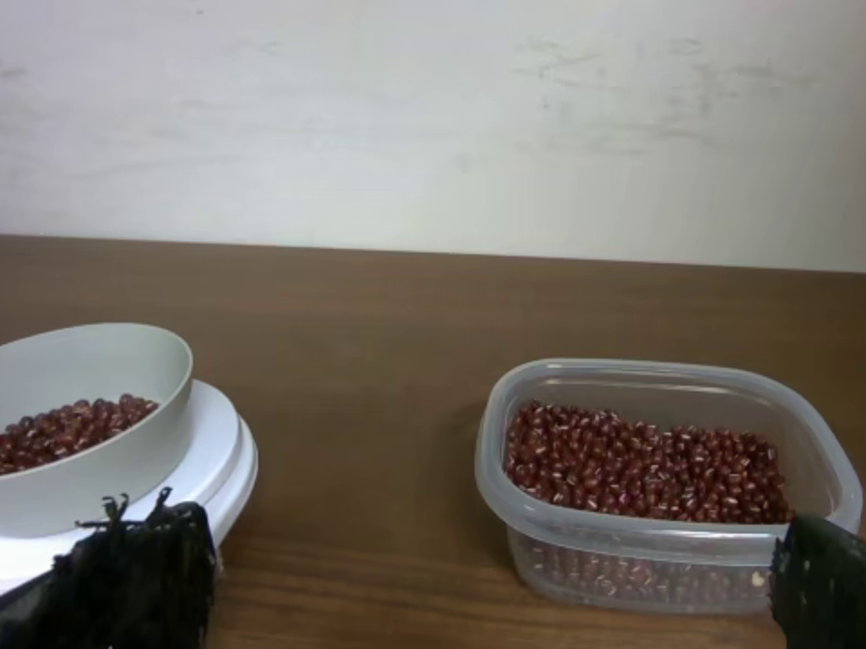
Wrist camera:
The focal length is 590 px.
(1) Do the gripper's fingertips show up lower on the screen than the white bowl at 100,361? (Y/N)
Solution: Y
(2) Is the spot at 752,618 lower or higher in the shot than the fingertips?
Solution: Lower
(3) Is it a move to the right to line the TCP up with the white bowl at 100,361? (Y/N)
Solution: N
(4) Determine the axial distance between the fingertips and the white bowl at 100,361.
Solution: About 21.2 centimetres
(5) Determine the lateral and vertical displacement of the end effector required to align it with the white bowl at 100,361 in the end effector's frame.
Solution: Left by 22.5 centimetres, down by 8.2 centimetres
